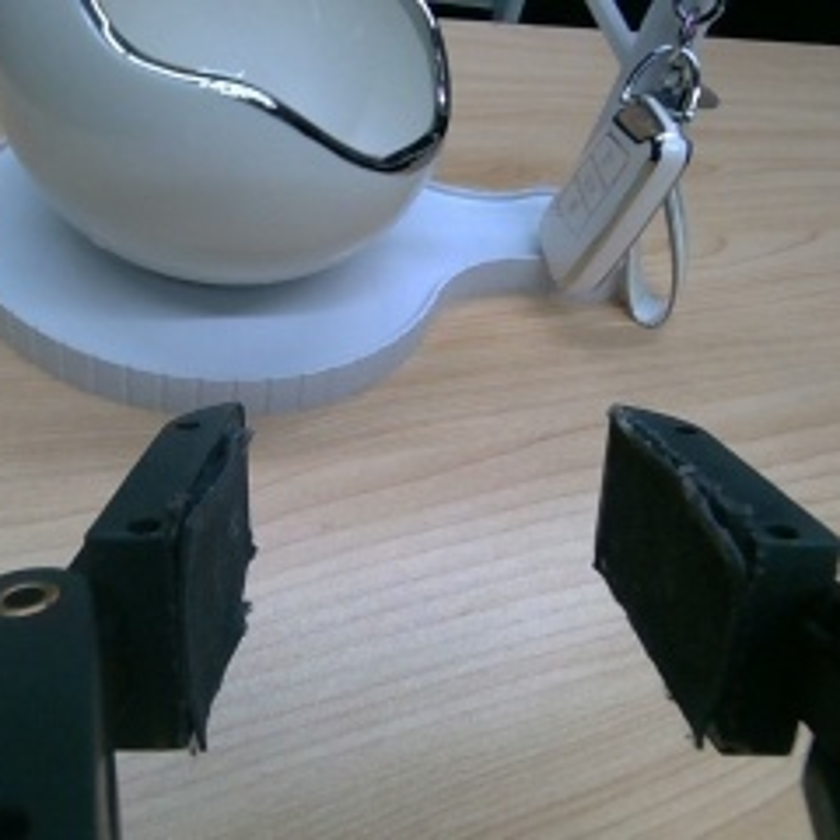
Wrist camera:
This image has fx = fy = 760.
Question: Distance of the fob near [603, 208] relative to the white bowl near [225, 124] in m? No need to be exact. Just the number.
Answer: 0.14

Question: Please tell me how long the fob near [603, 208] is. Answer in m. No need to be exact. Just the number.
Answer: 0.07

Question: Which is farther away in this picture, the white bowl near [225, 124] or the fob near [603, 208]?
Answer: fob

